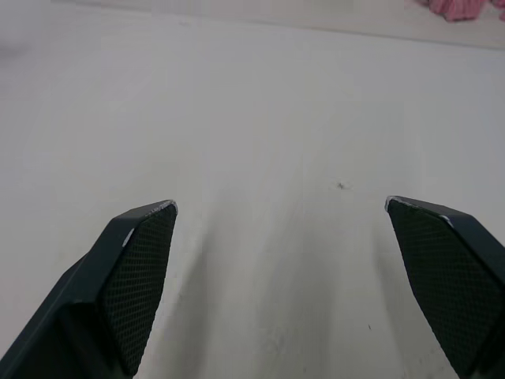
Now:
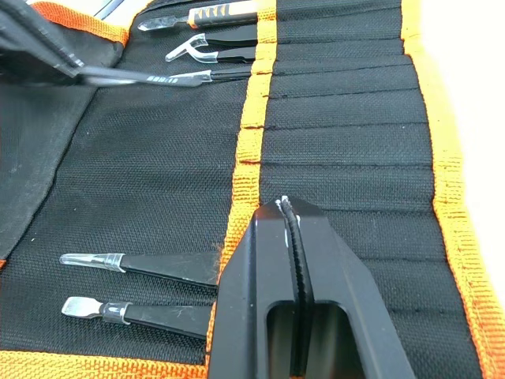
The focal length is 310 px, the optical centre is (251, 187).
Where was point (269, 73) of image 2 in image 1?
out of view
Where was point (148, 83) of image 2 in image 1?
out of view
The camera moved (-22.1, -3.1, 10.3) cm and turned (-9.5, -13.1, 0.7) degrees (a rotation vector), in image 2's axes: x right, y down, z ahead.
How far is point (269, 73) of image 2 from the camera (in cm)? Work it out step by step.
Match in image 1: out of view, so can't triangulate
Estimated depth ~ 14.3 cm
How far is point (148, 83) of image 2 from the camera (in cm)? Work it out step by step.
Match in image 1: out of view, so can't triangulate
Estimated depth ~ 16.2 cm
